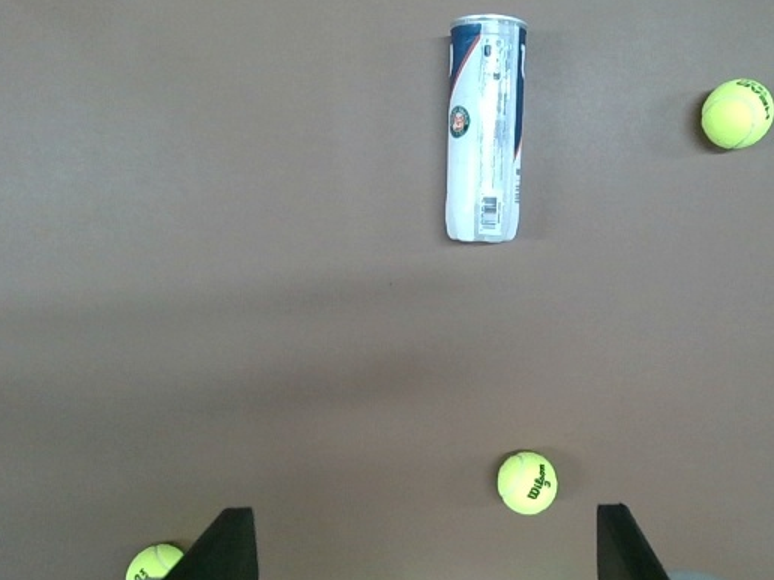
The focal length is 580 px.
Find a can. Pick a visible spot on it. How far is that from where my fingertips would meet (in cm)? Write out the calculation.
Where the fingertips would meet: pixel (427, 514), depth ≈ 16.4 cm
Can: pixel (486, 47), depth ≈ 54.0 cm
Ahead = object depth - fingertip depth = 54.0 - 16.4 = 37.6 cm
Right of the fingertips ≈ 3.0 cm
Down from the fingertips ≈ -29.9 cm
Distance = sqrt(ahead^2 + right^2 + down^2) = sqrt(37.6^2 + 3.0^2 + (-29.9)^2) = 48.1 cm
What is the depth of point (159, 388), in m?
0.685
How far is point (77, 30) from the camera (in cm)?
60.0
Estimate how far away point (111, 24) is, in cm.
59.9
